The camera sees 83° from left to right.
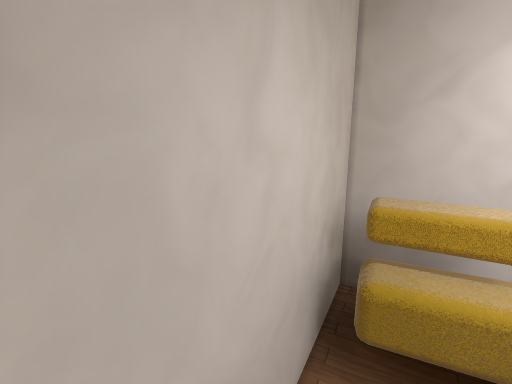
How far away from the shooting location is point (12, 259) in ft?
1.125

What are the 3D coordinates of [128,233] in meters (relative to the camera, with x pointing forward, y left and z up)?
(0.487, 0.216, -0.070)

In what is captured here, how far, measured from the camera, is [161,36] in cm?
50.4

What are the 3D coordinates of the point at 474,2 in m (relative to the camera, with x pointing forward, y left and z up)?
(1.720, -1.307, 1.133)

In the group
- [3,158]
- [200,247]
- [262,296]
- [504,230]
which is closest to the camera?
[3,158]

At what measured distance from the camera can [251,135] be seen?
83.0cm

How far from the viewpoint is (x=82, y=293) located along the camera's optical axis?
0.426 meters

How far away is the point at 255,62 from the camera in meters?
0.806

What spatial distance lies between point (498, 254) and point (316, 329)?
1.103 m

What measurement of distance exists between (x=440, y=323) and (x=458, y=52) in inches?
63.86

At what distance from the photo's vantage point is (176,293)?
61.3cm

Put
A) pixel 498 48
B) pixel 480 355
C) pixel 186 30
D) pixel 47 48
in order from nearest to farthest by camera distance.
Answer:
pixel 47 48 < pixel 186 30 < pixel 480 355 < pixel 498 48

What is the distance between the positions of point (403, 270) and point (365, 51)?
59.48 inches

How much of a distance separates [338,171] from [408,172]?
1.817 feet

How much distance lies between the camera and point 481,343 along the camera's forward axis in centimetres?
118.9

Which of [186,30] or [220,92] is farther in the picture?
[220,92]

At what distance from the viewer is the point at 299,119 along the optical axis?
1173 mm

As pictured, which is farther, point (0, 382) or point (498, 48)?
point (498, 48)

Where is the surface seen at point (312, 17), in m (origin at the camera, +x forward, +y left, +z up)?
(1.180, -0.232, 0.716)

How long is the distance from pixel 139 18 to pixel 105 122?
0.181 metres

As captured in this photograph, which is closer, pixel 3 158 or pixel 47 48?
pixel 3 158

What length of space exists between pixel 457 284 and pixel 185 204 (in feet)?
4.533

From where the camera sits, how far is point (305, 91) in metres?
1.201
